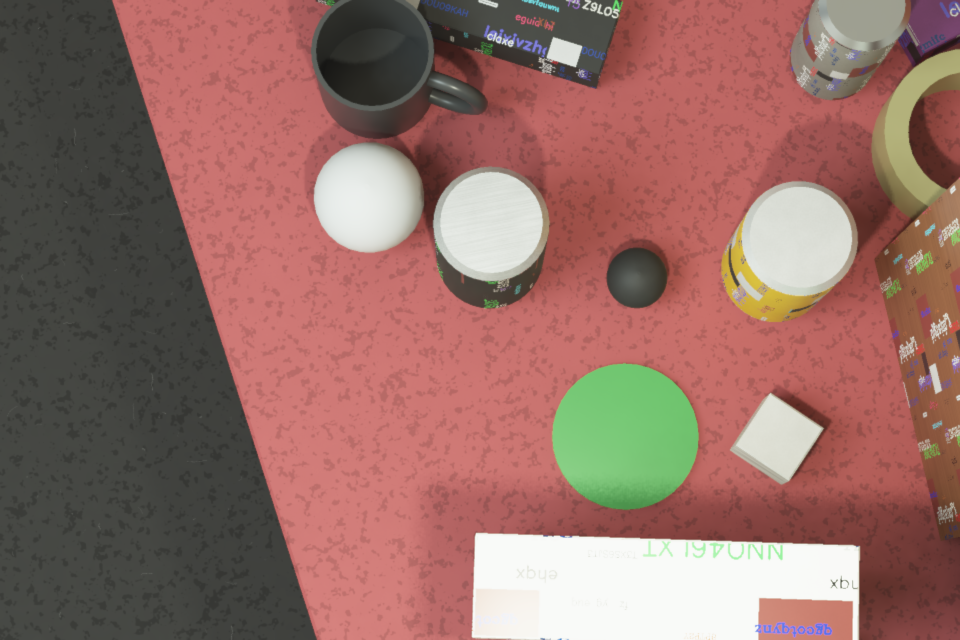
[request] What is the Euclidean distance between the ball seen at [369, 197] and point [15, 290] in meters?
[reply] About 0.83 m.
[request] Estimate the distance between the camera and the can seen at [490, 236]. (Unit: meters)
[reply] About 1.36 m.
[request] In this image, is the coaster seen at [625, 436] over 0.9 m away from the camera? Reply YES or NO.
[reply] YES.
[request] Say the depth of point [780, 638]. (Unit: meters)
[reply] About 1.17 m.
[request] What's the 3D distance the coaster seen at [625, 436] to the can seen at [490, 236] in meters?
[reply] About 0.18 m.
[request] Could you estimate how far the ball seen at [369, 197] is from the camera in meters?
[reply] About 1.42 m.
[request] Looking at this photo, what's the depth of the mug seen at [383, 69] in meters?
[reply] About 1.49 m.
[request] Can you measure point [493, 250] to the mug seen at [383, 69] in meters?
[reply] About 0.19 m.
